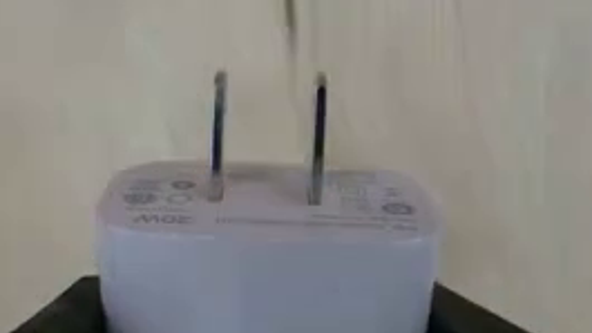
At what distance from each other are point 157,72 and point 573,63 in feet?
0.36

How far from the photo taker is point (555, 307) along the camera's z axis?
0.656ft

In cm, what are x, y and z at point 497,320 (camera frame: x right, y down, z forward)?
(2.4, 1.9, 9.5)

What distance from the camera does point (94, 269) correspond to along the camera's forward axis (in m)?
0.20

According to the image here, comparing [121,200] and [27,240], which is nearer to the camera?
[121,200]

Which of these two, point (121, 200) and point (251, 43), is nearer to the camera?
point (121, 200)

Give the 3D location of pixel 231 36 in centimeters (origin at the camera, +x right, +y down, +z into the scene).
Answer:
(-1.9, -3.5, 19.9)

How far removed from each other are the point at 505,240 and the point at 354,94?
0.06 meters

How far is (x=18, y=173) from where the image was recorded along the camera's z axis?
0.641 ft

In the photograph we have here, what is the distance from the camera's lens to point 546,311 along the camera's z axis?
7.87 inches

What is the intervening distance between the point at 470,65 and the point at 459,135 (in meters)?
0.02

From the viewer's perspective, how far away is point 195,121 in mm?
198

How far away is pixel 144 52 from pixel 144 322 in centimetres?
12.6

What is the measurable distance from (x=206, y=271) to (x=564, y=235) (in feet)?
0.46

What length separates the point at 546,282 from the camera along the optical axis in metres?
0.20

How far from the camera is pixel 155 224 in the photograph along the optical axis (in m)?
0.08

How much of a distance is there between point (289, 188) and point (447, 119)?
0.11 meters

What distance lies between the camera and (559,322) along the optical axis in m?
0.20

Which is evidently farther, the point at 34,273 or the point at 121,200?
the point at 34,273

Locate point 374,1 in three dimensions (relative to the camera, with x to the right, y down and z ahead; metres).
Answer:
(0.020, -0.044, 0.201)

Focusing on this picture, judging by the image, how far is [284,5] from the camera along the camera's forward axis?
20.0cm
